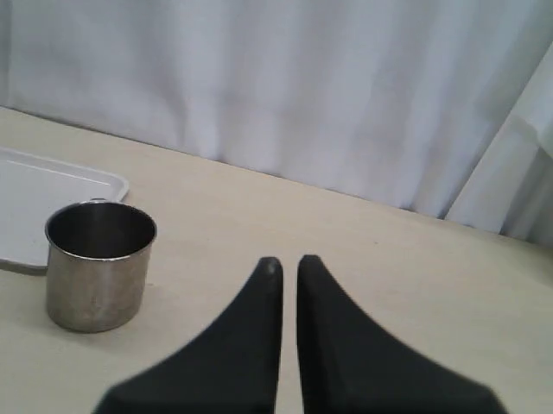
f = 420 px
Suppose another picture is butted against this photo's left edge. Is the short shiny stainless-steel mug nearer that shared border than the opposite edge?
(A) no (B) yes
B
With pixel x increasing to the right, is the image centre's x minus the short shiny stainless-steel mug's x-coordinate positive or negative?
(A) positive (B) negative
A
